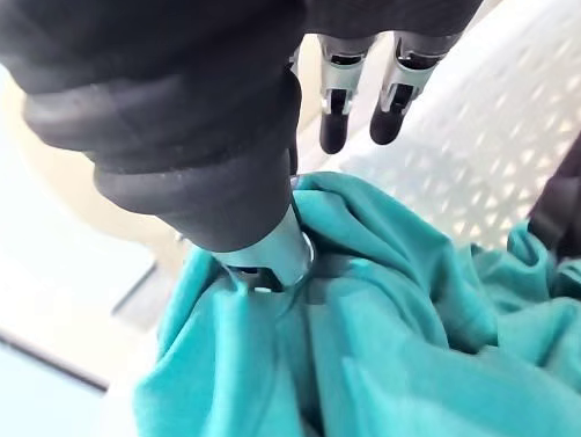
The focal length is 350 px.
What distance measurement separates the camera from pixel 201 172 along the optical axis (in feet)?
0.221

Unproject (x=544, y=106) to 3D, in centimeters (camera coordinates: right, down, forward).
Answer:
(13.3, -5.9, 18.6)

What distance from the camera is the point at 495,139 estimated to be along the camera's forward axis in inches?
7.58

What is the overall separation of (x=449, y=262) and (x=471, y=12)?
0.077 meters

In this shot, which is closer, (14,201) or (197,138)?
(197,138)

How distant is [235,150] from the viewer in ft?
0.220

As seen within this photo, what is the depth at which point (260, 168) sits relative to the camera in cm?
7.3

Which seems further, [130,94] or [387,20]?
[387,20]

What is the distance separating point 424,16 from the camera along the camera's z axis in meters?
0.079

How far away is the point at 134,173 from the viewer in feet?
0.219

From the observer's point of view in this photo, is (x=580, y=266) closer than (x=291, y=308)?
No

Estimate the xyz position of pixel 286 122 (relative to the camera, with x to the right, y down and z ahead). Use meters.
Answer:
(-0.001, -0.020, 0.073)

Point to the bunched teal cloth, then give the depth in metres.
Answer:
(385,366), 0.092 metres

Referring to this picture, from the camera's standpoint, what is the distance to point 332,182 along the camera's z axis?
125 mm

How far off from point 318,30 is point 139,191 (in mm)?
54

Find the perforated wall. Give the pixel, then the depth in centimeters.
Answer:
(526, 75), 19.0 centimeters

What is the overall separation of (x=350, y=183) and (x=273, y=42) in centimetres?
7.1

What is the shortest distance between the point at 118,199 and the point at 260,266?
0.038 meters

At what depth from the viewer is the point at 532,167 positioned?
0.603 ft
